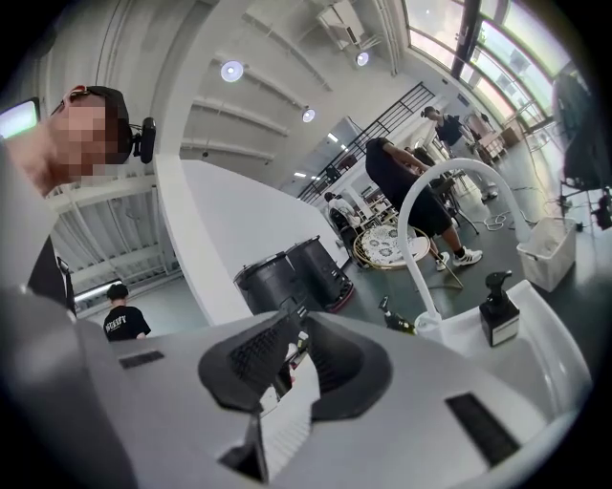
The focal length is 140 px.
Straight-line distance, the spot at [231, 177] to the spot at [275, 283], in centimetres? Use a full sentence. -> The spot at [231, 177] and the spot at [275, 283] are 264 centimetres apart.
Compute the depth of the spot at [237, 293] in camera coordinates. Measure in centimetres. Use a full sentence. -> The distance from the camera to the spot at [237, 293] is 91 centimetres.
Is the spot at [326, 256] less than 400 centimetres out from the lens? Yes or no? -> Yes
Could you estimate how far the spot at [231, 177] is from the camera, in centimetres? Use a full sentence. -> In this image, the depth of the spot at [231, 177] is roughly 279 centimetres.
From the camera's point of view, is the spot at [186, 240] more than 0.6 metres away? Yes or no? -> Yes
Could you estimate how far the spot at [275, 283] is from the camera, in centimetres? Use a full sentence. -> The spot at [275, 283] has a depth from the camera of 134 centimetres.
